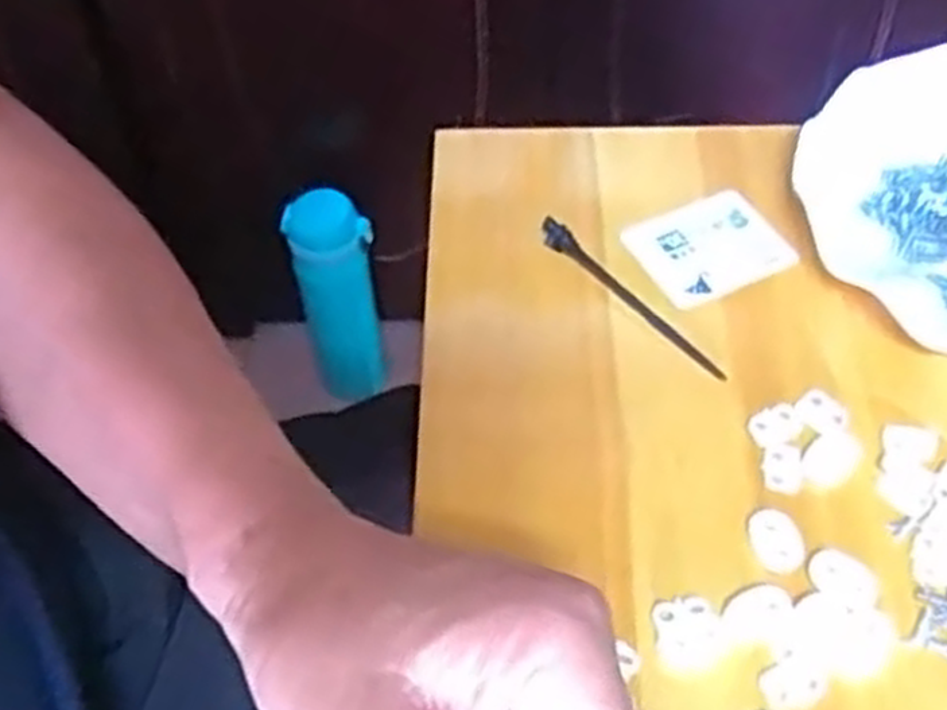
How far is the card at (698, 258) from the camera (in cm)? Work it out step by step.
Endpoints: (620, 234), (798, 260)
Physical size: about 7.7 cm
Size in the image = sqrt((798 - 620)^2 + (260 - 234)^2) = 180 px
Focal length: about 1080 px
Depth = focal length * physical size / size in the image = 1080 * 7.7 / 180 = 46.2 cm
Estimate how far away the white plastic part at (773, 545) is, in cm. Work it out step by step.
Endpoints: (777, 509), (777, 575)
Physical size: about 2.2 cm
Size in the image = 575 - 509 = 66 px
Depth = focal length * physical size / size in the image = 1080 * 2.2 / 66 = 36.0 cm
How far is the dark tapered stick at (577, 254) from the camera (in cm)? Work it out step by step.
Endpoints: (541, 229), (726, 375)
Physical size: about 9.6 cm
Size in the image = sqrt((726 - 541)^2 + (375 - 229)^2) = 236 px
Depth = focal length * physical size / size in the image = 1080 * 9.6 / 236 = 43.9 cm
